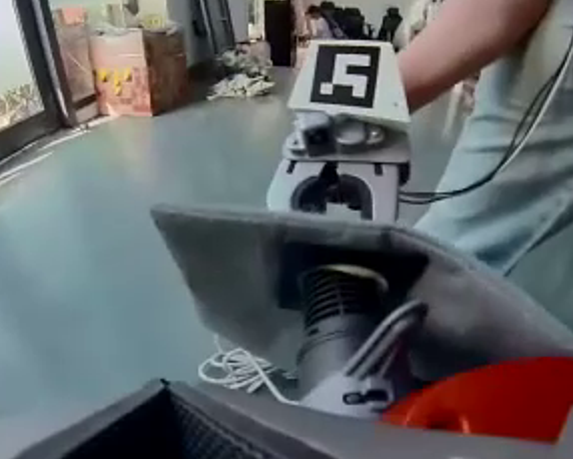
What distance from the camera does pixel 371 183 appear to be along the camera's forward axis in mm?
260

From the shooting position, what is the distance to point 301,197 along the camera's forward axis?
278 millimetres

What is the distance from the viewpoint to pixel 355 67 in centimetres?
25.2

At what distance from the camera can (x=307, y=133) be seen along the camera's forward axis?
26.0cm

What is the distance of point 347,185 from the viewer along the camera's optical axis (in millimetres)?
280

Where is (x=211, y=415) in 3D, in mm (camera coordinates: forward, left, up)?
(79, 19, -56)

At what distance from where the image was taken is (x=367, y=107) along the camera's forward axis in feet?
0.804

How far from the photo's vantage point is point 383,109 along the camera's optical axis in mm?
241

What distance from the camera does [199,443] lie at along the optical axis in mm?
80
